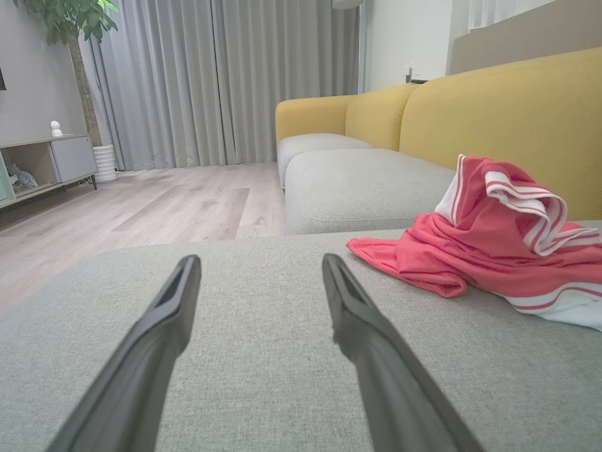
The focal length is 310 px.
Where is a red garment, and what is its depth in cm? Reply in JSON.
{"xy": [497, 245], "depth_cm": 25.4}
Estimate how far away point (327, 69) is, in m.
3.388
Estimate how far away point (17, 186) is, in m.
2.136
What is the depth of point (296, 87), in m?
3.467
